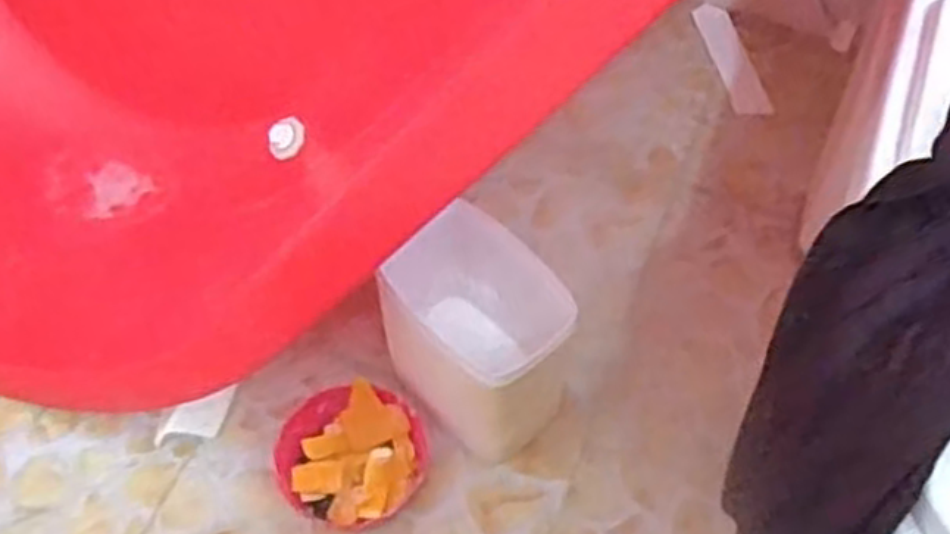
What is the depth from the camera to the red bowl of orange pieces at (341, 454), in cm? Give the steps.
Opposite edges: (273, 454), (427, 454)
Physical span across the line of sight ≈ 12.4 cm
Span in pixels = 427 - 273 = 154 px
Focal length ≈ 1030 px
Distance from the camera = focal length * physical span / span in pixels = 1030 * 12.4 / 154 = 82.9 cm
